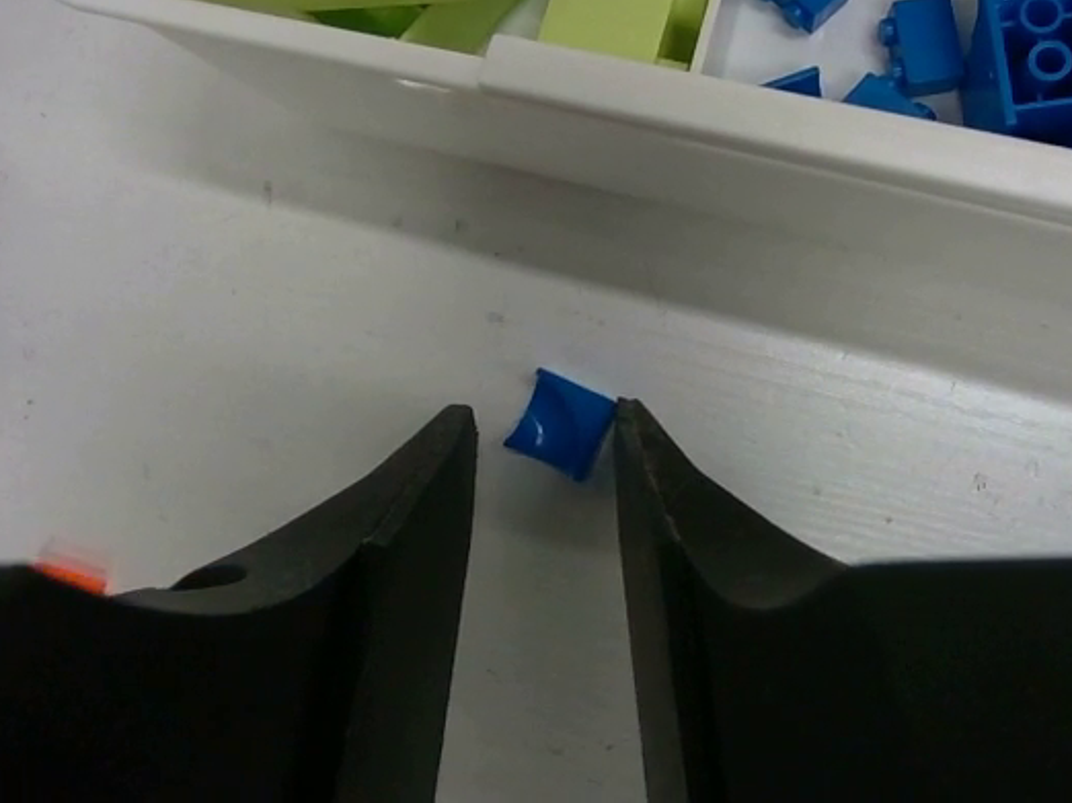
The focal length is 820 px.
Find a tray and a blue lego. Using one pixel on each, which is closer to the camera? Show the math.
Tray: at (734, 126), depth: about 9.3 cm
Blue lego: at (563, 422), depth: about 15.2 cm
Comparison: 9.3 < 15.2
Answer: tray
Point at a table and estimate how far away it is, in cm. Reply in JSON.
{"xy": [222, 290], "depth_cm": 17.0}
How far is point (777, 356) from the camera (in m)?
0.150
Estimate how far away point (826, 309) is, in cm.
15.0
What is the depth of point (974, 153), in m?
0.088
